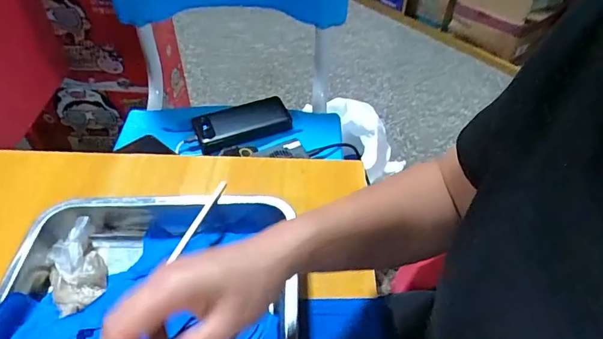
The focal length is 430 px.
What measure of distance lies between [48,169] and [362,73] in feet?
6.151

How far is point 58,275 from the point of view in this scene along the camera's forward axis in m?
0.416

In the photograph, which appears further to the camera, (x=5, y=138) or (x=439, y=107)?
(x=439, y=107)

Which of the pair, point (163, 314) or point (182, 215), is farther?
point (182, 215)

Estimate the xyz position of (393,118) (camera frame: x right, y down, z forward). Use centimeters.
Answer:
(39.0, -21.5, 181.4)

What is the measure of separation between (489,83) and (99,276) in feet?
8.014

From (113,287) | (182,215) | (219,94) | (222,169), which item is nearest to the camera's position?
(113,287)

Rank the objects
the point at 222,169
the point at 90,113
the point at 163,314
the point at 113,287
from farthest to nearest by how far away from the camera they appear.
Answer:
the point at 90,113 > the point at 222,169 > the point at 113,287 > the point at 163,314

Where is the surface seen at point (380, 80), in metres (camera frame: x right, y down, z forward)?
(0.398, -0.446, 2.158)

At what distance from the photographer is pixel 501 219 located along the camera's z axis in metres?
0.381

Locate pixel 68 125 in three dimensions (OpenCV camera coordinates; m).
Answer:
(-0.664, -0.126, 1.219)

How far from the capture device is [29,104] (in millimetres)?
1309

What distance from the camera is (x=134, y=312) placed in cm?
24.0

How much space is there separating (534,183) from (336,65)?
1.960 meters

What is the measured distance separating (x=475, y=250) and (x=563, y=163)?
106 mm

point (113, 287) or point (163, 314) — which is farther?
point (113, 287)

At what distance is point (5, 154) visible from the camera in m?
0.564

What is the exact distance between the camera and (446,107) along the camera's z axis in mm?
2018

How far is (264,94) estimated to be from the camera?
1.860 m

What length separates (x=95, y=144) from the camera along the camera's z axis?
4.185 feet

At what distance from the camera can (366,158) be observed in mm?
1141

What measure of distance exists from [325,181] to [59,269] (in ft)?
1.029
